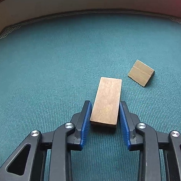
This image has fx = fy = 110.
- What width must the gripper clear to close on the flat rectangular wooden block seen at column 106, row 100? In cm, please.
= 2.6
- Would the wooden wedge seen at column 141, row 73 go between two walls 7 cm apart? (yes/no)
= yes
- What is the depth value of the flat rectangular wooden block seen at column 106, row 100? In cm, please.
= 12.0
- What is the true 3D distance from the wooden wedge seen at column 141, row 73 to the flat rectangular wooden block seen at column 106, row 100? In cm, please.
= 6.5
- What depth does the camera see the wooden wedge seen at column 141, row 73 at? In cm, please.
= 15.2
